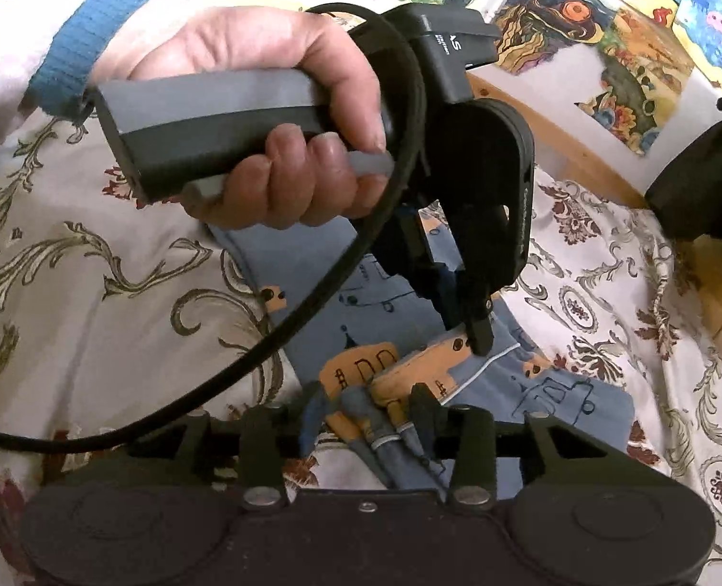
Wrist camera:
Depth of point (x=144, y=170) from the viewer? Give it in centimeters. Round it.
8 centimeters
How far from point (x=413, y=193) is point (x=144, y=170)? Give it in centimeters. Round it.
12 centimeters
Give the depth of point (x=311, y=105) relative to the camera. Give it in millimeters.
114 millimeters
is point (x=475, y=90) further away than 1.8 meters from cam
no
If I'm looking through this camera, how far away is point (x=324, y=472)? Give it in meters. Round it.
0.13 meters
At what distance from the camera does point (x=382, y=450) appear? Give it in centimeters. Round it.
14 centimeters
